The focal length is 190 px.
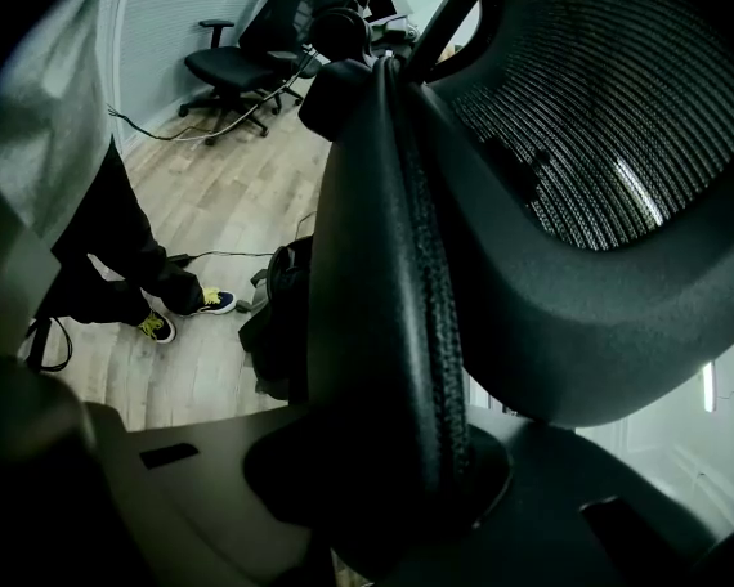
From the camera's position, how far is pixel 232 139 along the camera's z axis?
3.223 ft

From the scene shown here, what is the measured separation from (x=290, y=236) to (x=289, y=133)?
3.325ft

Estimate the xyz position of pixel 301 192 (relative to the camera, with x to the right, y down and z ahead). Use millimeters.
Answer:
(-467, -714, 1261)

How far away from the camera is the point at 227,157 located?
3.114 ft

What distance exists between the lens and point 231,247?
35.50 inches

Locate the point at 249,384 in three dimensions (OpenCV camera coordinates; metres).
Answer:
(-0.560, 0.426, 0.801)

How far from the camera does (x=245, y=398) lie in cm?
76.9

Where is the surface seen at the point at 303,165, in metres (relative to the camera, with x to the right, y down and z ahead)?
(-0.505, -0.990, 1.320)

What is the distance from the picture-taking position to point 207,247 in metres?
0.822

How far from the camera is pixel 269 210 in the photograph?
1.083 metres

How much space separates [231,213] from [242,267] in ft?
1.081

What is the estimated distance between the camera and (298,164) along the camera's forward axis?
1292 millimetres

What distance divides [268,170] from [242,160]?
0.186m

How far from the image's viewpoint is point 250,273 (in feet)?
3.098

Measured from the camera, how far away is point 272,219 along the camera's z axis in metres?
1.085
